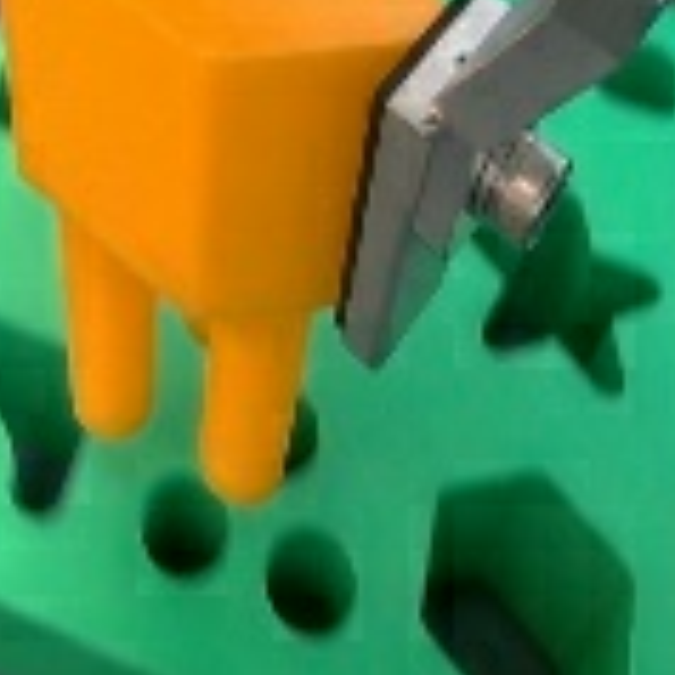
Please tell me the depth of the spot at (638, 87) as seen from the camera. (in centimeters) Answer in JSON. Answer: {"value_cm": 33.3}
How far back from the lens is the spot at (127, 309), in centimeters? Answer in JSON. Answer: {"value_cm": 17.2}
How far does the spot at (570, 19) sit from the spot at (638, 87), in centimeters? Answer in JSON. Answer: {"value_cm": 24.5}
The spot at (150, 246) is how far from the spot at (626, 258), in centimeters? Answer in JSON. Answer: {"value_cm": 17.8}
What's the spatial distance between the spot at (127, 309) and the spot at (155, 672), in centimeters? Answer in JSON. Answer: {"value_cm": 6.6}
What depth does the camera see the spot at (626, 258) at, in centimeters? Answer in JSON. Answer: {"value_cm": 27.7}
